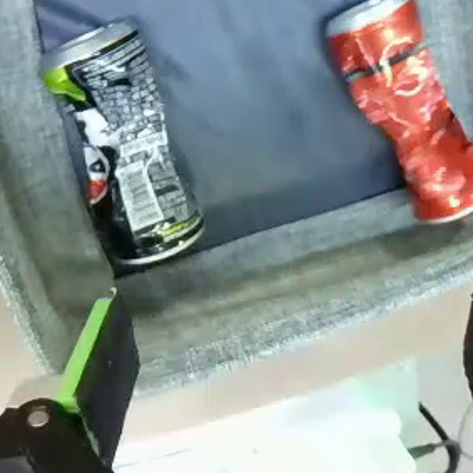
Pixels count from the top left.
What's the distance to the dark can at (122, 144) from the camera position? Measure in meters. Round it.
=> That's 0.28 meters.
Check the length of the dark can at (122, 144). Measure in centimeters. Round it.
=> close to 11 centimeters
